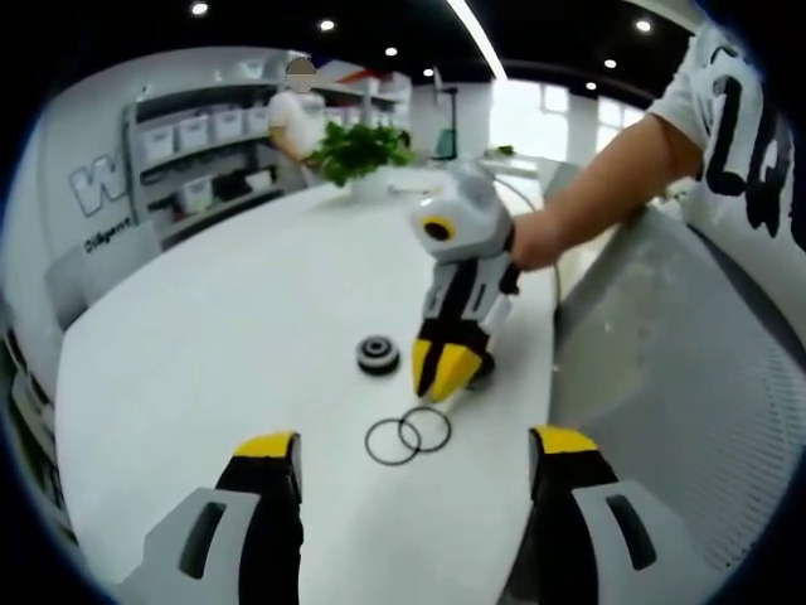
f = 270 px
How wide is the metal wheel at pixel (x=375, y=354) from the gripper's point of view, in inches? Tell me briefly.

The metal wheel at pixel (x=375, y=354) is roughly 1.6 in across.

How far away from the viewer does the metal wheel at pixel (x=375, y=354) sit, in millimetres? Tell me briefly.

The metal wheel at pixel (x=375, y=354) is at a depth of 253 mm.

